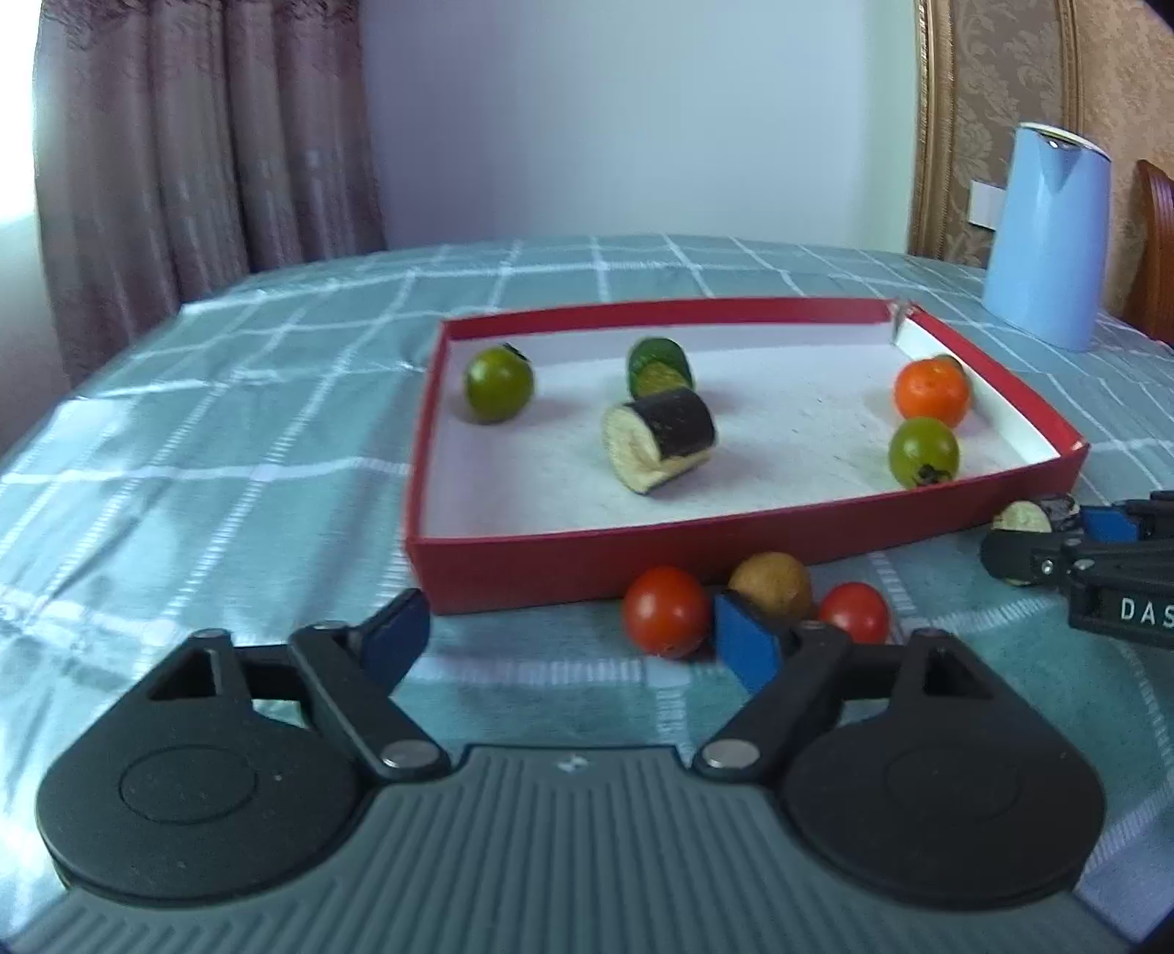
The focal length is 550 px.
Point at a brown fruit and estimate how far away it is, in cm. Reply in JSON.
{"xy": [772, 581], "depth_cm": 14.5}
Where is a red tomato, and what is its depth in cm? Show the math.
Position in the image: (666, 607)
Edges: (636, 643), (697, 582)
Size in the image = sqrt((697 - 636)**2 + (643 - 582)**2) = 86 px
Real size ~ 2.5 cm
Depth = focal length * real size / size in the image = 550 * 2.5 / 86 = 16.0 cm
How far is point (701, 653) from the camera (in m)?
0.156
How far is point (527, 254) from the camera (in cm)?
56.5
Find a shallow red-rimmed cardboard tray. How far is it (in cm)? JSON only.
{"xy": [519, 511], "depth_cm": 21.3}
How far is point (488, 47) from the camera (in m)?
0.938
